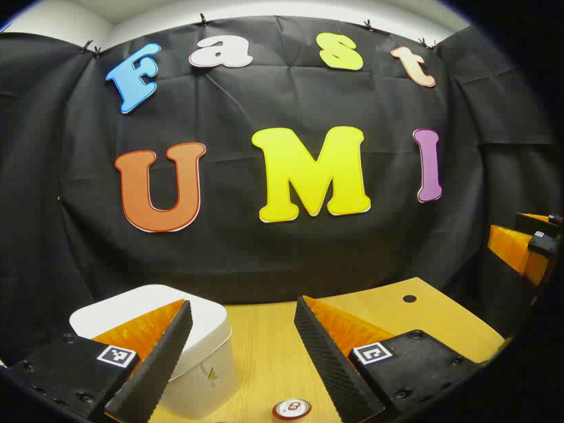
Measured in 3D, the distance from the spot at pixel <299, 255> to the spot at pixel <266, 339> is 29 centimeters.
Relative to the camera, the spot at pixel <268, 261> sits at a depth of 61 centimeters.
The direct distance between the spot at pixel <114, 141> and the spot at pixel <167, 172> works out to 25 centimeters.
